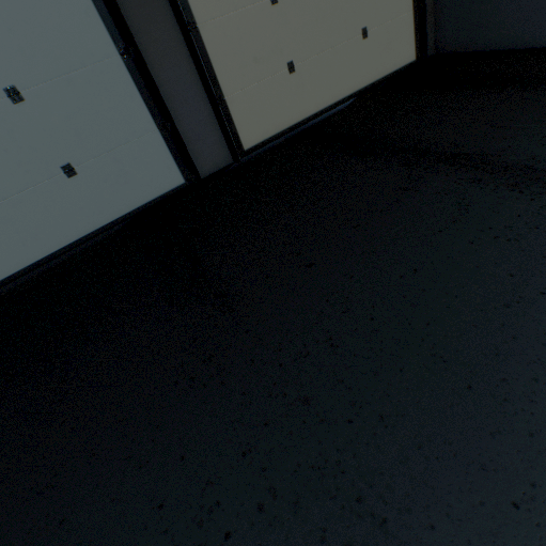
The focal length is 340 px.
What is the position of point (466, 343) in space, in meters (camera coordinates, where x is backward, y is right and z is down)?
(-1.13, 0.64, 0.23)

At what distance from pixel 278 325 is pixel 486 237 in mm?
968

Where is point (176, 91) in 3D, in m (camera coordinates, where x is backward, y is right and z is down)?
(-2.53, -0.72, -1.39)

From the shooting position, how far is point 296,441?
1.08 metres

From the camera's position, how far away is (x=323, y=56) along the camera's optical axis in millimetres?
2970

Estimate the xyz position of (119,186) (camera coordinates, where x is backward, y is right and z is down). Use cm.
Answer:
(-261, -116, -67)

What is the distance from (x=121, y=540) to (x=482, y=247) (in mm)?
1606

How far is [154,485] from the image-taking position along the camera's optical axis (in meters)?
1.13

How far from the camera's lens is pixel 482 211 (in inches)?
61.3

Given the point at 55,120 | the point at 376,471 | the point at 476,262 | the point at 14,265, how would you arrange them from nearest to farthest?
the point at 376,471
the point at 476,262
the point at 55,120
the point at 14,265

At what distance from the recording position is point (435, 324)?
1213 millimetres

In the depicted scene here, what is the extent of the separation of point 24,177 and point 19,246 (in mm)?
489

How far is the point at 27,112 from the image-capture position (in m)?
2.14

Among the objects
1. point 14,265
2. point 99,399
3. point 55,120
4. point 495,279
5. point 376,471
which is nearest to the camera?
point 376,471

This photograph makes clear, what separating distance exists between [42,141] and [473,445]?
9.10 ft

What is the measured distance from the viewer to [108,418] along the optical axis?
1377 millimetres

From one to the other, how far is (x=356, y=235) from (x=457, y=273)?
1.71 feet

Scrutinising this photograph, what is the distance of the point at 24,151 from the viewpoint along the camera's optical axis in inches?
87.6

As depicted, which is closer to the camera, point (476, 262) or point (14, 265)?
point (476, 262)

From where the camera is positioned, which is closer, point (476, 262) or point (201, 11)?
point (476, 262)

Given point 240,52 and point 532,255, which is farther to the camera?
point 240,52

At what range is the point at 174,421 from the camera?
1272 millimetres

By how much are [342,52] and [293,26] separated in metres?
0.59
